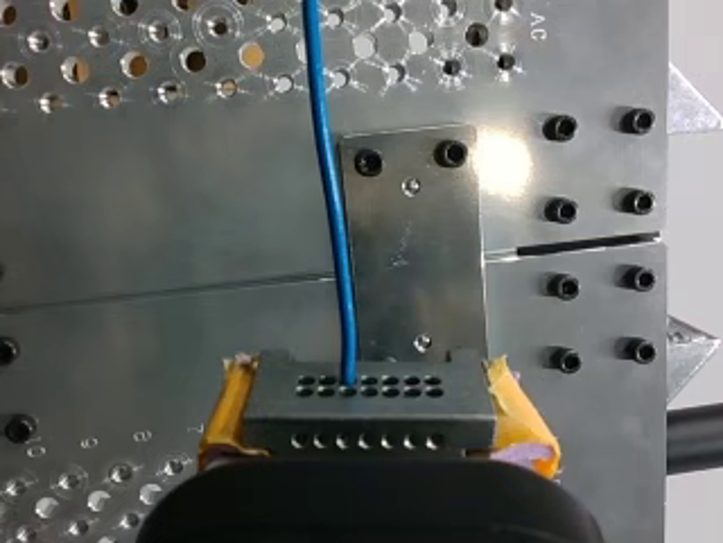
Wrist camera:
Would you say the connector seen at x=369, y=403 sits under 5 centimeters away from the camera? No
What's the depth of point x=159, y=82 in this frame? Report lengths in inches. 9.3 inches
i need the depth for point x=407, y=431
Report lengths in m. 0.108 meters
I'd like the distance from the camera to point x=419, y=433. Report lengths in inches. 4.3 inches
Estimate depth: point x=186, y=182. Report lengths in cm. 24.4 centimeters
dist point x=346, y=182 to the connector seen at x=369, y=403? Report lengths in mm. 146 millimeters
